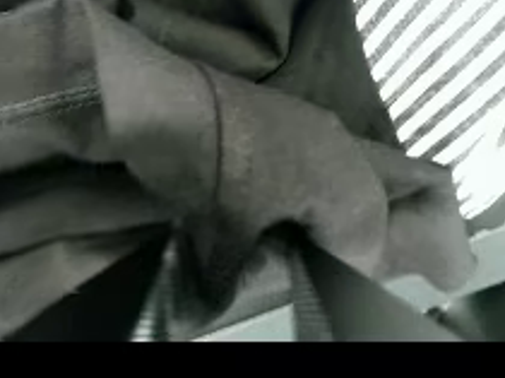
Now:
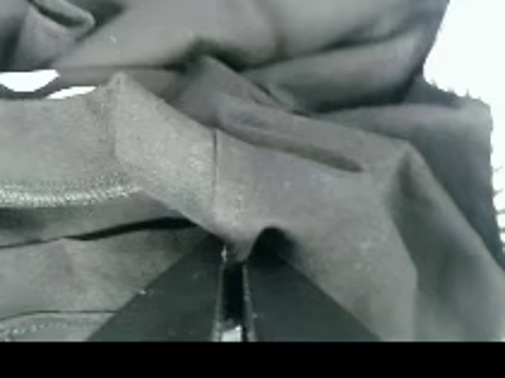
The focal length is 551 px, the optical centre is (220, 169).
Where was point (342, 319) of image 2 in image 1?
on the gripper
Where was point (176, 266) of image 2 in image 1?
on the gripper
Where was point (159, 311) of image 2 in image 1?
on the gripper
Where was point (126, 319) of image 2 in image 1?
on the gripper
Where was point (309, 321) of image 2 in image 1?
on the gripper
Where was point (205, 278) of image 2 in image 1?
on the gripper
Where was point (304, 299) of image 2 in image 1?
on the gripper
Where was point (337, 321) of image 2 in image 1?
on the gripper
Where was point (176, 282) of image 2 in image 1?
on the gripper
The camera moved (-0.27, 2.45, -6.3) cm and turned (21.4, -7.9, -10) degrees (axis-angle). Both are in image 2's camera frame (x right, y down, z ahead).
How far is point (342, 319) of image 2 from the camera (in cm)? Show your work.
Same point in image 1: it moves with the camera, so can't triangulate
Depth by eye: about 10.3 cm
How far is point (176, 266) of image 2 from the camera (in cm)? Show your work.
Same point in image 1: it moves with the camera, so can't triangulate
Depth by eye: about 13.9 cm
